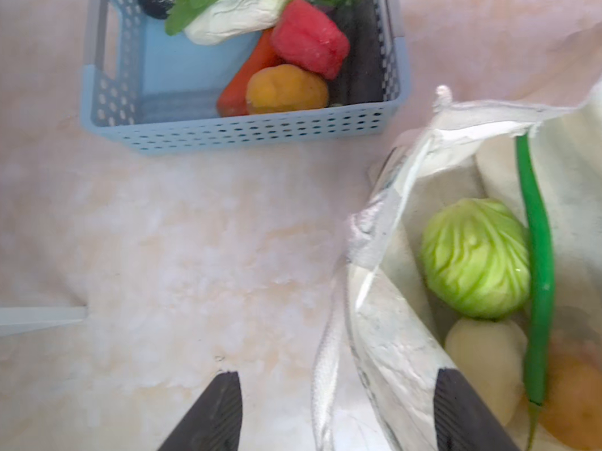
(1) Looking from the camera, where would a wedge on the red pepper at (312, 38) stop it from drifting sideways into the round green cabbage, left or right?
a: right b: left
Solution: a
(2) Would the centre of the photo get closer to the round green cabbage if the round green cabbage were nudged slightly rightward?
a: no b: yes
Solution: a
(3) From the camera's view, which way should the red pepper at (312, 38) be slid if it is meant to get closer to the long green pepper at (541, 279) sideways: left or right?
a: right b: left
Solution: a
